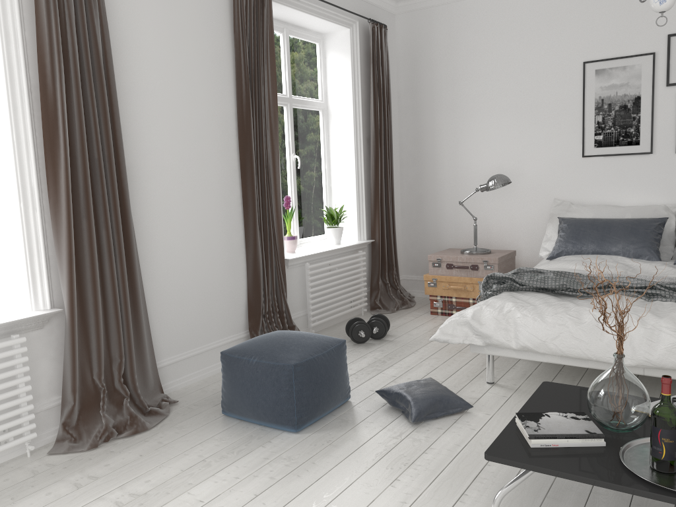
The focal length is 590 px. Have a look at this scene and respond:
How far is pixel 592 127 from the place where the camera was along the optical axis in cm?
506

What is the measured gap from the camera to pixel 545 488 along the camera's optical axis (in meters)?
2.36

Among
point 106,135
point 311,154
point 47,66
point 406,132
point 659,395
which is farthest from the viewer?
point 406,132

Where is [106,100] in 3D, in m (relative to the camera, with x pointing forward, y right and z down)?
(3.03, -1.20, -0.80)

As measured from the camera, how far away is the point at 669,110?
4.74 m

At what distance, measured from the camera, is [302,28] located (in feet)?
17.1

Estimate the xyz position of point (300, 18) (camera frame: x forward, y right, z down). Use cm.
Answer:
(489, -31, -196)

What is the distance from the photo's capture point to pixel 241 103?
4.02 m

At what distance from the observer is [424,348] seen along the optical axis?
4.32 meters

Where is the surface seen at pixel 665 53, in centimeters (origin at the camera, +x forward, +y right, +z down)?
(470, 263, -160)

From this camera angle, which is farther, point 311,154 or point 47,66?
point 311,154

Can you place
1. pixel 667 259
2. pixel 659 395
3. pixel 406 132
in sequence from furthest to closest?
pixel 406 132 → pixel 667 259 → pixel 659 395

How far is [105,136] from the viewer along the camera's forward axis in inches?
120

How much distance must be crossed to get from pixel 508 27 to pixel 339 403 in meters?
3.90

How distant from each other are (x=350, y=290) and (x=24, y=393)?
10.1ft

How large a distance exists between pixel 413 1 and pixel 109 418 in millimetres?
4744

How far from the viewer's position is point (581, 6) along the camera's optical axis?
499cm

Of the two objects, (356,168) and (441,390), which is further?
(356,168)

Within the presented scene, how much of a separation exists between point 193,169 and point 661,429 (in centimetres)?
294

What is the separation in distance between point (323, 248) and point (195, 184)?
1.56 meters

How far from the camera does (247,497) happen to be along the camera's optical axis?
2.39 meters

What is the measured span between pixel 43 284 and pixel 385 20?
4.21 m

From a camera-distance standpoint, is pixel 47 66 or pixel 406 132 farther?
pixel 406 132
